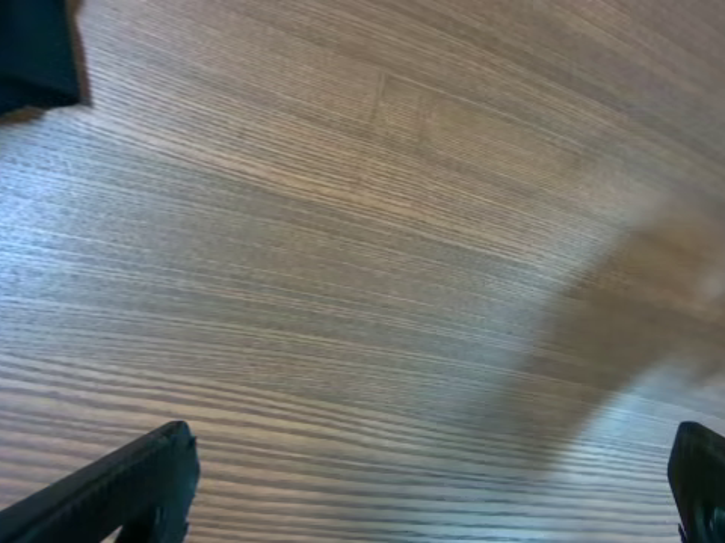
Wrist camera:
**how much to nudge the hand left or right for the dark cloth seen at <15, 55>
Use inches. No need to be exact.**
left: 8

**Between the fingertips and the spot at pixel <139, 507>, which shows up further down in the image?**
The spot at pixel <139, 507>

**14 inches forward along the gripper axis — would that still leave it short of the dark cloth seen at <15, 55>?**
No

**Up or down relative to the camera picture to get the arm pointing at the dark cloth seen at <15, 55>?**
up

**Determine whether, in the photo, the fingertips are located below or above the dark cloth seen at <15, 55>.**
Below

